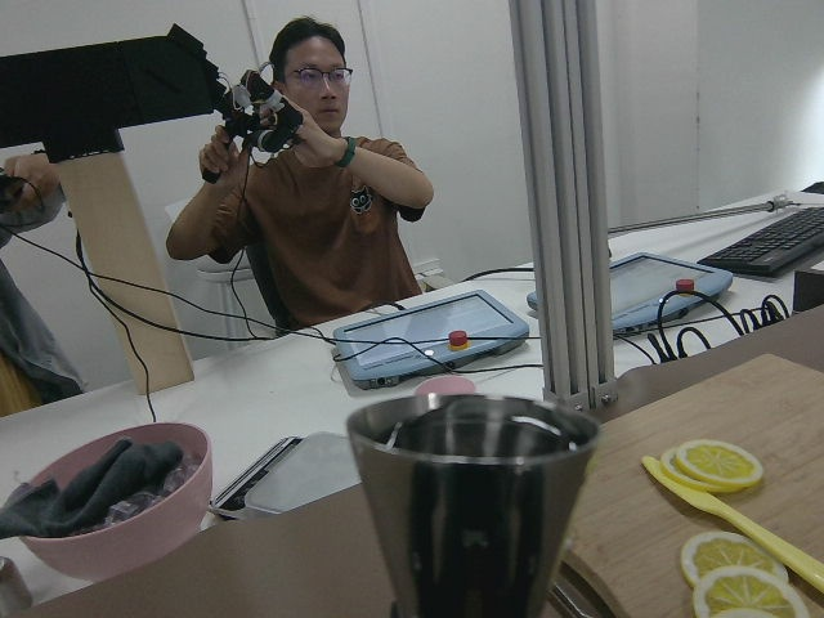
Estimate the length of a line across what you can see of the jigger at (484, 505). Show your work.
Real span ≈ 3.5 cm
Edge pixels: (370, 505), (573, 505)
Apparent span = 573 - 370 = 203 px
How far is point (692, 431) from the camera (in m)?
0.494
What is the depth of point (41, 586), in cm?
60.4
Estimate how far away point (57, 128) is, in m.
0.868
